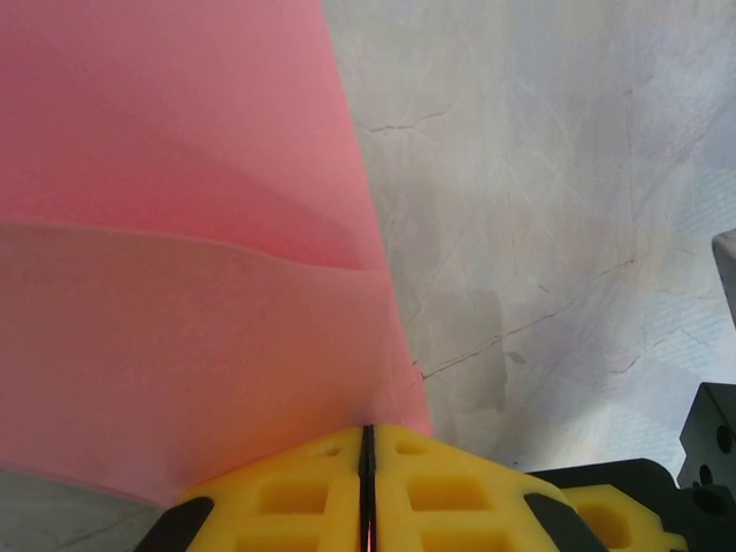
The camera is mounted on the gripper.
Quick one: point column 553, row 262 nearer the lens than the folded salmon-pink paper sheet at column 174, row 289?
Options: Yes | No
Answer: No
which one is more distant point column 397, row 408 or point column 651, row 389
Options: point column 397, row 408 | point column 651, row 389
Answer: point column 651, row 389
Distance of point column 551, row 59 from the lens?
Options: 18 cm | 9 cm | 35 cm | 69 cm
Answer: 9 cm
